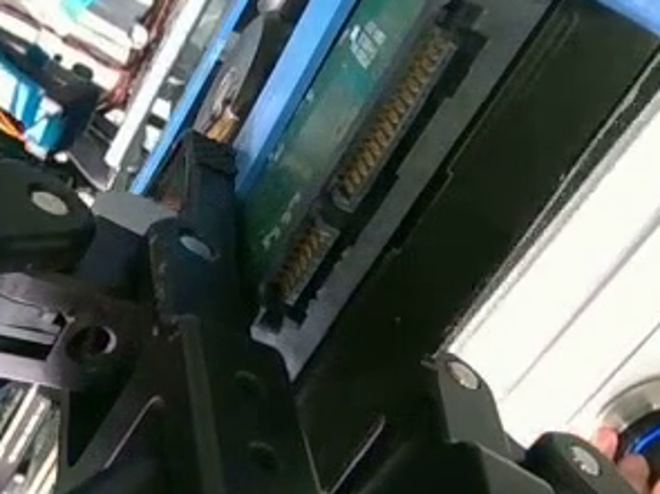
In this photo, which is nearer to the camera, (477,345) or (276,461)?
(276,461)

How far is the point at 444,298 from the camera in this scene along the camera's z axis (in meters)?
0.12

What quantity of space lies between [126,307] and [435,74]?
0.05 meters

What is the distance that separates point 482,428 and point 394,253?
0.03m

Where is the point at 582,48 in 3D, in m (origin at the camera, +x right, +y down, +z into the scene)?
(0.029, -0.023, 0.109)

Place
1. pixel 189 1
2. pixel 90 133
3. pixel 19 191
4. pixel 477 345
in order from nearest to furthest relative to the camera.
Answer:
1. pixel 19 191
2. pixel 189 1
3. pixel 90 133
4. pixel 477 345

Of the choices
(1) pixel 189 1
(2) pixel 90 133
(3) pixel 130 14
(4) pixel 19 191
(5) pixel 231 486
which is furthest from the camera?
(3) pixel 130 14

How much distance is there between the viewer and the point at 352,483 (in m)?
0.12

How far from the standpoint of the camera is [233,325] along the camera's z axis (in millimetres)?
106

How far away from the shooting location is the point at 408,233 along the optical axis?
12.0 cm

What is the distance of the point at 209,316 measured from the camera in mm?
105

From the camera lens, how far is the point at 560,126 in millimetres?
114

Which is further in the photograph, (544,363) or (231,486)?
(544,363)

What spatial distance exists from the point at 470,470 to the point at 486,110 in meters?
0.04

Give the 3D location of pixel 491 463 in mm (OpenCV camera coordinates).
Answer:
(18, 24, 101)

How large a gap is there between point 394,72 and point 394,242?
0.02 metres

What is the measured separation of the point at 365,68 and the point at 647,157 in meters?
0.34

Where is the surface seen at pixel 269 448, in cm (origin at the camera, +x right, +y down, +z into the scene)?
(-0.6, 1.9, 8.2)

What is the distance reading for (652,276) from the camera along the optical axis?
1.504 ft

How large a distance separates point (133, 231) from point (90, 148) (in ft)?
0.67

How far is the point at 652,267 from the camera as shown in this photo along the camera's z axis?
456 mm

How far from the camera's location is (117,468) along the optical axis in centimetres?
8.1
